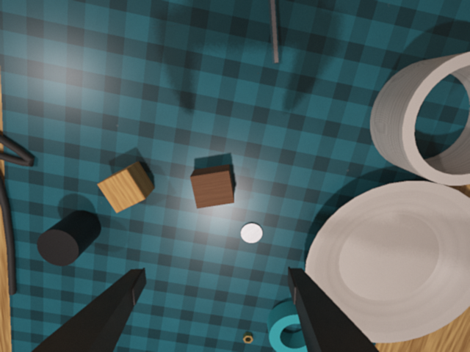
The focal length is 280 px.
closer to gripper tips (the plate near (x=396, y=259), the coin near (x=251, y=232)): The coin.
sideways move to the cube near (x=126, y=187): Left: 8 centimeters.
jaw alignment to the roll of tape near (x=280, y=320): Right: 5 centimeters, then down: 13 centimeters.
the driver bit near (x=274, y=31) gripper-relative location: Right: 4 centimeters, then up: 13 centimeters, then forward: 13 centimeters.
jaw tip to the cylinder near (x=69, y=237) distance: 16 centimeters.
